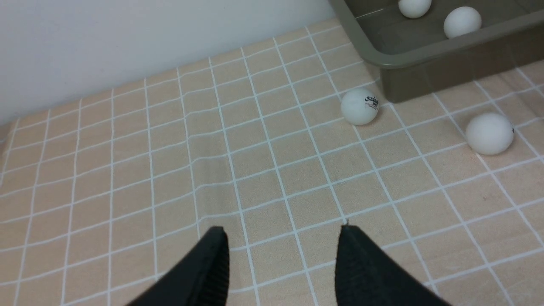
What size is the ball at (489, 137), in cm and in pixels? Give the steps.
True span ≈ 3.9 cm
Edges: (489, 112), (489, 154)
Apparent span = 154 - 112 = 42 px
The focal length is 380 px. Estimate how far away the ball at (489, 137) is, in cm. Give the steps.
Depth = focal length · true span / apparent span = 380 · 3.9 / 42 = 35.3 cm
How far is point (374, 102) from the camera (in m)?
0.40
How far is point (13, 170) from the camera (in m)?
0.48
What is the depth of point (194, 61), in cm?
55.3
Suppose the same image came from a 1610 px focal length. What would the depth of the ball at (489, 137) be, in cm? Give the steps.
Depth = focal length · true span / apparent span = 1610 · 3.9 / 42 = 149.5 cm
